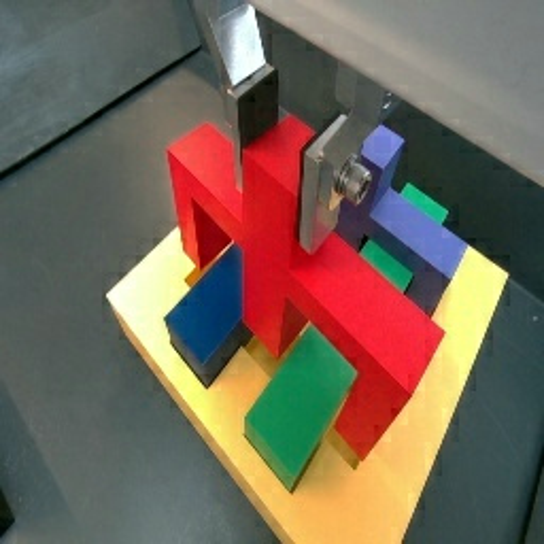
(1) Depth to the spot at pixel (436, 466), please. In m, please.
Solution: Somewhere near 0.256 metres.
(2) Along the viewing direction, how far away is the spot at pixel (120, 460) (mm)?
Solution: Estimated at 250 millimetres.
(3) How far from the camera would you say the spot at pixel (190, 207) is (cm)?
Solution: 19.6 centimetres from the camera.
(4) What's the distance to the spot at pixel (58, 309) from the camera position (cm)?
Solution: Depth: 30.3 centimetres.
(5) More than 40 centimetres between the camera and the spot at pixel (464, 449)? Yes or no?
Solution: No.
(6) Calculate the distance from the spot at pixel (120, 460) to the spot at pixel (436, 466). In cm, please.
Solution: Straight line: 24.4 centimetres.
